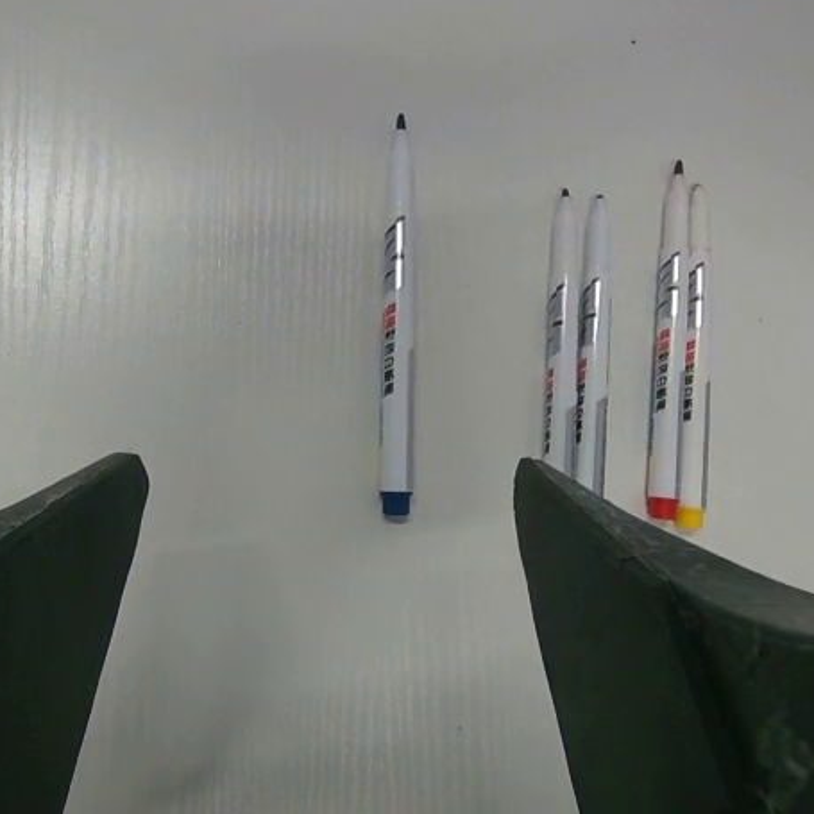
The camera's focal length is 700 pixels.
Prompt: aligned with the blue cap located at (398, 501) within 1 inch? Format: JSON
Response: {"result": false}

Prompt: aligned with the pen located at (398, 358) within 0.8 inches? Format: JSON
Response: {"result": false}

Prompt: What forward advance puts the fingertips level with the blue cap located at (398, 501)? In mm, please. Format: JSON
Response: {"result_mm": 35}

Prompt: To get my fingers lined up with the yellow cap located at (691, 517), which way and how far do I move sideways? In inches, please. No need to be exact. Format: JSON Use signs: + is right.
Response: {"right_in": 5}

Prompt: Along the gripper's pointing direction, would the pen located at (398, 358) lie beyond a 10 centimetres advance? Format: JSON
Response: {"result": false}

